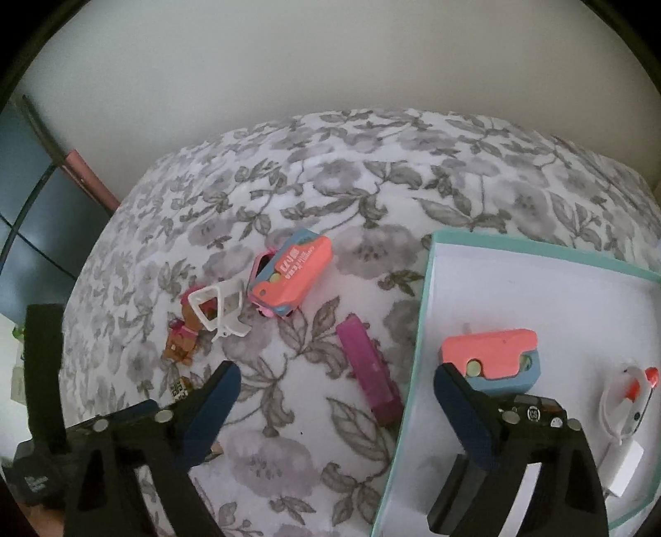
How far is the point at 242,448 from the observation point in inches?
6.68

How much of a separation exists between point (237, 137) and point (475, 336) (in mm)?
554

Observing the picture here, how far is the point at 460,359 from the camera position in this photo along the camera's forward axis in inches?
5.53

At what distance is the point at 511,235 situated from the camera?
0.622 ft

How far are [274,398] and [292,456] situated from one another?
4.9 centimetres

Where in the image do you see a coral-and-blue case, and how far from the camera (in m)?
(490, 357), 0.135 m

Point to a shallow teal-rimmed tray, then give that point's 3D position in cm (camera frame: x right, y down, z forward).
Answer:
(425, 290), at (5.8, -0.1, 15.8)

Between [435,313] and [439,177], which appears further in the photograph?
[439,177]

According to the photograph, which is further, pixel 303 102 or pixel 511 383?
pixel 303 102

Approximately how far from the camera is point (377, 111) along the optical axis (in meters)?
0.341

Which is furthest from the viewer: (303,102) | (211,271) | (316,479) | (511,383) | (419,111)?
(303,102)

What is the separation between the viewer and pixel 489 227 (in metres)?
0.198

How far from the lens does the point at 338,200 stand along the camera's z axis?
0.847 ft

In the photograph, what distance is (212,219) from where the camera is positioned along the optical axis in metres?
0.297

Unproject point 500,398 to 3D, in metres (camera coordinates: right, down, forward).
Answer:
(0.106, 0.069, 0.127)

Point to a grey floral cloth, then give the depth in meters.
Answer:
(372, 173), 0.256 meters

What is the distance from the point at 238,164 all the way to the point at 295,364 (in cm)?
35.2

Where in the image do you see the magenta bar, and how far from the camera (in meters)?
[370,370], 0.172 meters

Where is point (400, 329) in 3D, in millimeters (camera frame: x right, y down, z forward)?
(49, 29, 184)

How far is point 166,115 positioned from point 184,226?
19.77 inches

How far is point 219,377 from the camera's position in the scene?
8.8 cm
